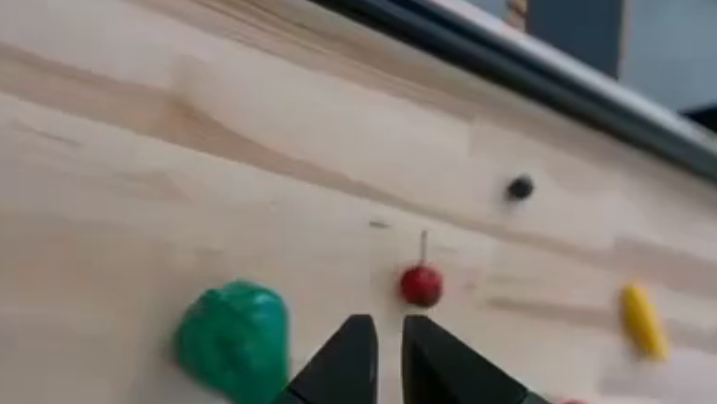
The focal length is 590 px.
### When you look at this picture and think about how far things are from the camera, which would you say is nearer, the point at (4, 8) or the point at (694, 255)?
The point at (4, 8)

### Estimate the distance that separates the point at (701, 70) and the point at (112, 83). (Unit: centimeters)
247.4 cm

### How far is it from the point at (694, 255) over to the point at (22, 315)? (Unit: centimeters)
48.7 cm

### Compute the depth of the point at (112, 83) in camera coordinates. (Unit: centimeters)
26.0 cm

